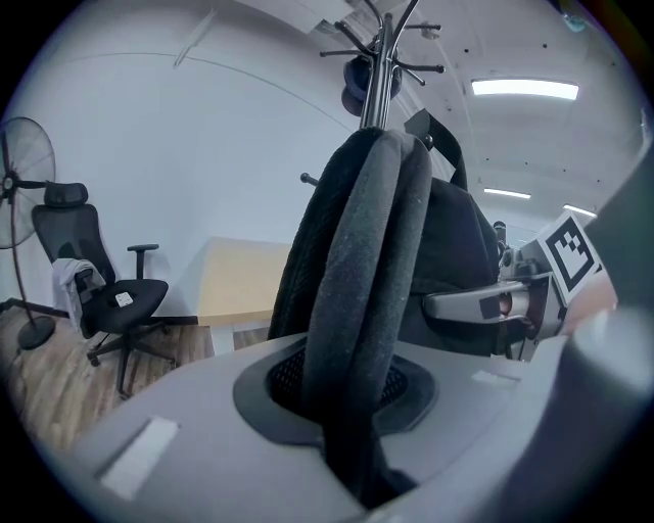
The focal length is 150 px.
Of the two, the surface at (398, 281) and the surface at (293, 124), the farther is the surface at (293, 124).
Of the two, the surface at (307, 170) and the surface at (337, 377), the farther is the surface at (307, 170).
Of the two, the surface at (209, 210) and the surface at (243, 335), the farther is the surface at (243, 335).
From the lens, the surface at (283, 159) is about 115.2 centimeters away.
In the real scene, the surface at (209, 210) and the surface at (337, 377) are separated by 127.9 centimeters, point to point.
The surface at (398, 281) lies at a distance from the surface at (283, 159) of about 143.6 centimeters.
